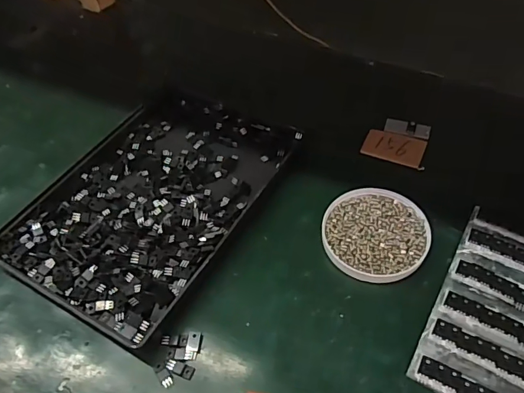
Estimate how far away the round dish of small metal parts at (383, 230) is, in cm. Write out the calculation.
Endpoints: (321, 236), (431, 236)
Actual size: about 10.5 cm
Size in the image = 431 - 321 = 110 px
Focal length: about 430 px
Distance = focal length * actual size / size in the image = 430 * 10.5 / 110 = 41.0 cm
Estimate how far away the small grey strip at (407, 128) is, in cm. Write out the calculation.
Endpoints: (385, 123), (430, 133)
Actual size: about 5.4 cm
Size in the image = sqrt((430 - 385)^2 + (133 - 123)^2) = 46 px
Distance = focal length * actual size / size in the image = 430 * 5.4 / 46 = 50.5 cm
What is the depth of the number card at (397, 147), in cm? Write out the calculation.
Endpoints: (364, 139), (423, 155)
Actual size: about 6.9 cm
Size in the image = sqrt((423 - 364)^2 + (155 - 139)^2) = 61 px
Distance = focal length * actual size / size in the image = 430 * 6.9 / 61 = 48.6 cm
